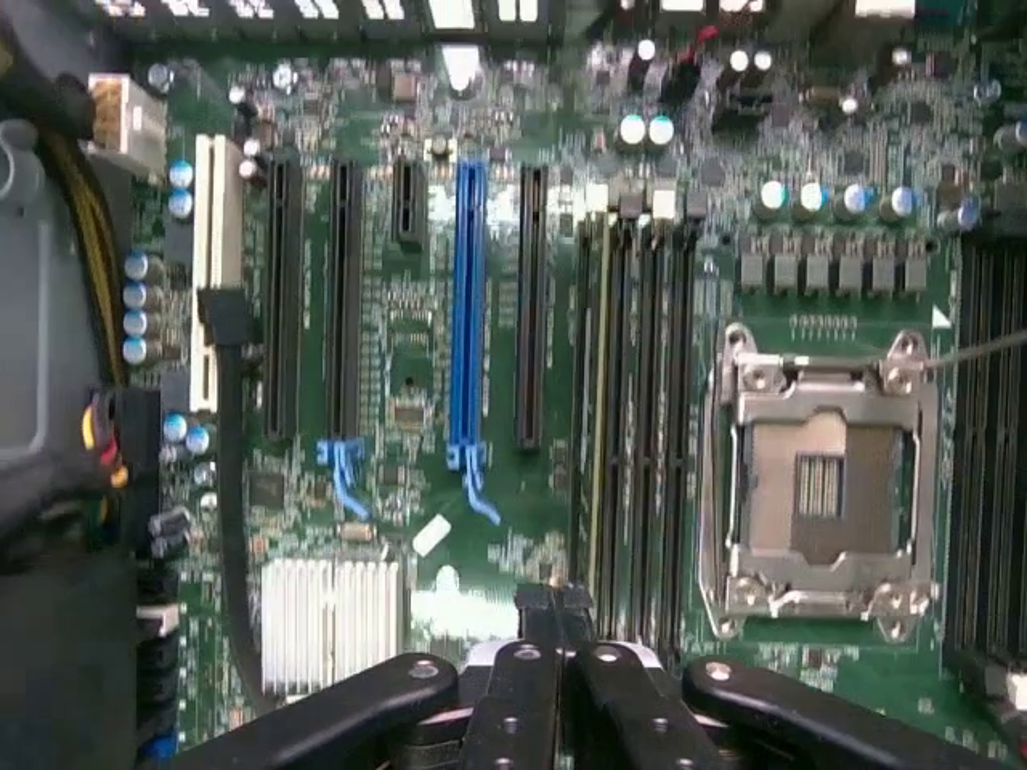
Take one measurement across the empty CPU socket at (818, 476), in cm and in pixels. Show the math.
Real span: about 8.4 cm
Opposite edges: (814, 615), (823, 357)
Apparent span = sqrt((823 - 814)^2 + (615 - 357)^2) = 258 px
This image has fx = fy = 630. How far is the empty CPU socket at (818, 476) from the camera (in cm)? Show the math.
Depth = focal length * real span / apparent span = 630 * 8.4 / 258 = 20.5 cm
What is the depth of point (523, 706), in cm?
9.0
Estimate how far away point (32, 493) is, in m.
0.149
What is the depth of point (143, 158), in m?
0.198
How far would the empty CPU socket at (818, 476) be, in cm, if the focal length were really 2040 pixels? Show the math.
Depth = focal length * real span / apparent span = 2040 * 8.4 / 258 = 66.4 cm
